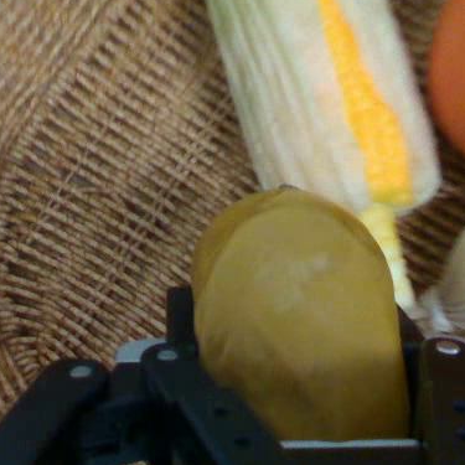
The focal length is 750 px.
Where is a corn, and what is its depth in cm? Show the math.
Position in the image: (335, 124)
Edge pixels: (246, 141), (418, 93)
Span in the image = √((418 - 246)² + (141 - 93)²) = 179 px
Physical span ≈ 5.4 cm
Depth = focal length · physical span / span in the image = 750 · 5.4 / 179 = 22.6 cm
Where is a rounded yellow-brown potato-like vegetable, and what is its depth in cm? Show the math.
Position in the image: (296, 310)
Edge pixels: (197, 332), (396, 306)
Span in the image = √((396 - 197)² + (332 - 306)²) = 201 px
Physical span ≈ 4.2 cm
Depth = focal length · physical span / span in the image = 750 · 4.2 / 201 = 15.7 cm
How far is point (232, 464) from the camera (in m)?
0.10
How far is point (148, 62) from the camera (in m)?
0.27
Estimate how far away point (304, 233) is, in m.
0.16
